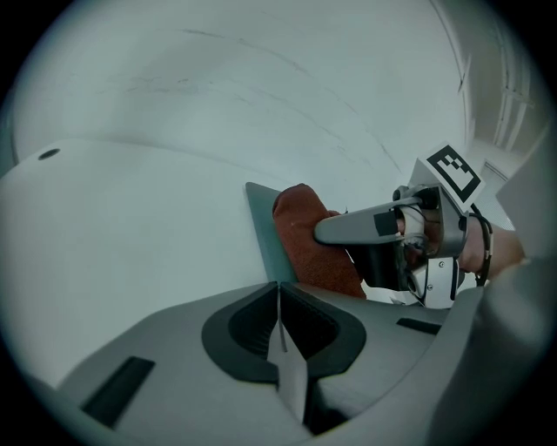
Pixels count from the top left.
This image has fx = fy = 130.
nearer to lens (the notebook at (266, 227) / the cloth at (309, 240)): the cloth
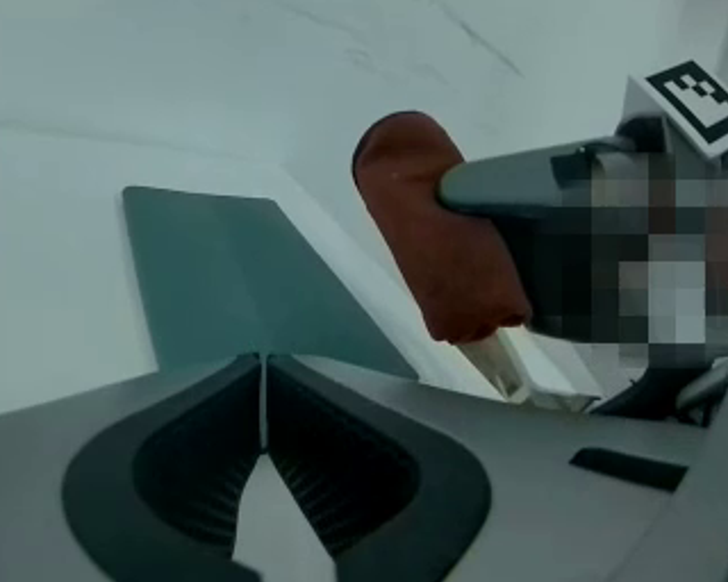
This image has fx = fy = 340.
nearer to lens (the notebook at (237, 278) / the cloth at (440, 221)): the cloth
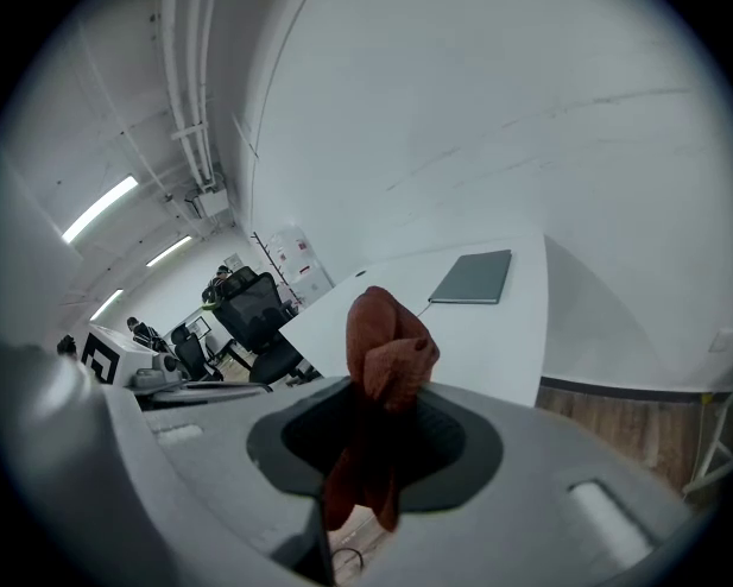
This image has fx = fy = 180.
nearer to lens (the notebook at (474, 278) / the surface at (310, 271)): the notebook at (474, 278)
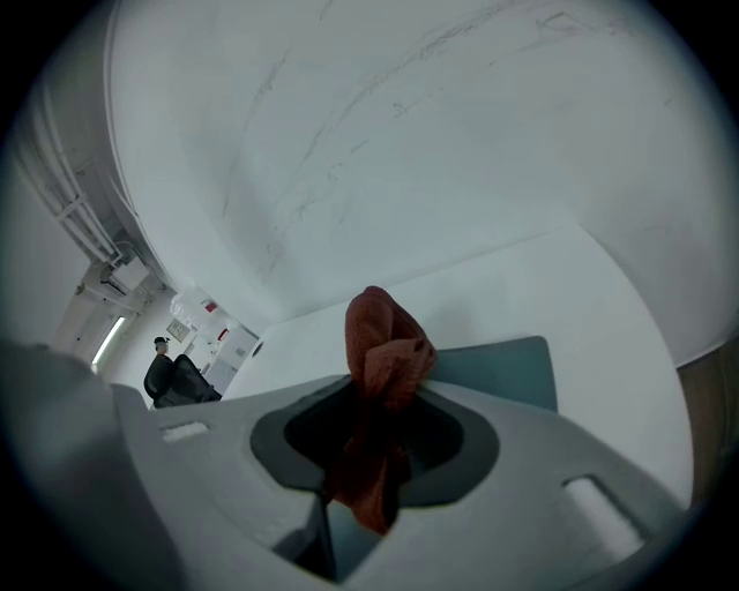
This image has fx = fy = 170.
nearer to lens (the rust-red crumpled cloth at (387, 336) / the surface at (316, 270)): the rust-red crumpled cloth at (387, 336)
